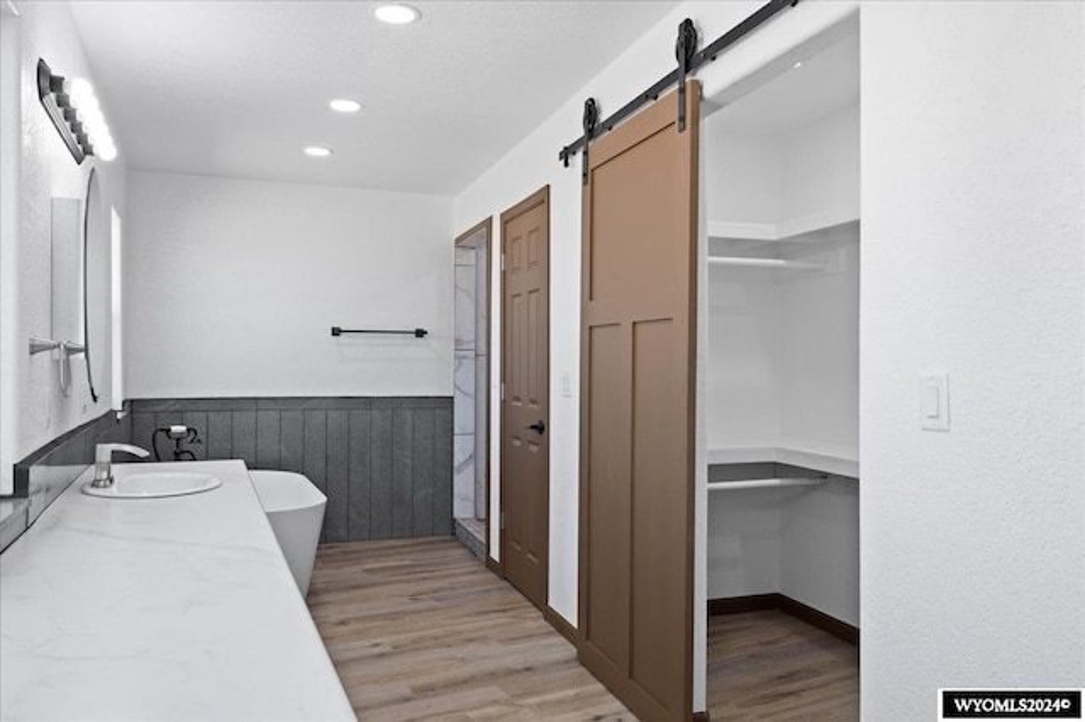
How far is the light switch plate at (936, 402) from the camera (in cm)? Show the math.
Edges: (934, 373), (935, 431)
Real span: about 11.7 cm
Apparent span = sqrt((935 - 934)^2 + (431 - 373)^2) = 58 px
Focal length: about 830 px
Distance from the camera = focal length * real span / apparent span = 830 * 11.7 / 58 = 167.4 cm
